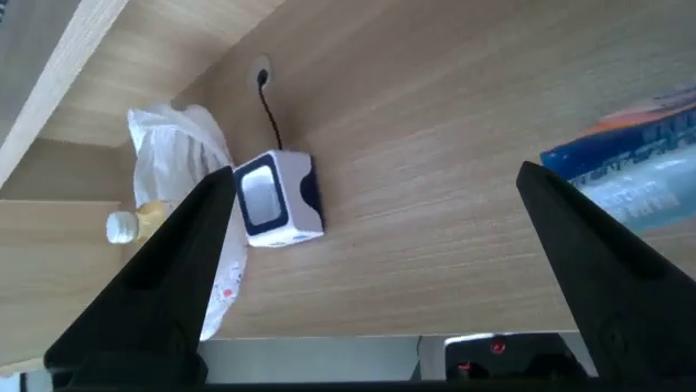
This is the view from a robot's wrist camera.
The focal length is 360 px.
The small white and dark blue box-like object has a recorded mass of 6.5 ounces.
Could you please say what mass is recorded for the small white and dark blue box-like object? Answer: Its recorded mass is 6.5 ounces.
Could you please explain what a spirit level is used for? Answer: A spirit level is used to check whether a surface is perfectly horizontal or vertical.
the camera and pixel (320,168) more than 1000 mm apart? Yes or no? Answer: no
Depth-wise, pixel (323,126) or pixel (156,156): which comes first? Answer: pixel (323,126)
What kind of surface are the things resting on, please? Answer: They are on a pale, wood-grained surface.
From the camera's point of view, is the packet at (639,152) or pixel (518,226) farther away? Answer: pixel (518,226)
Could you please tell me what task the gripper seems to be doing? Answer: Reaching towards items on a shelf
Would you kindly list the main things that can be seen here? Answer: White plastic bag, bottle with a white cap, small white and dark blue box-like object, dark cord, blue and clear package, black gripper fingers
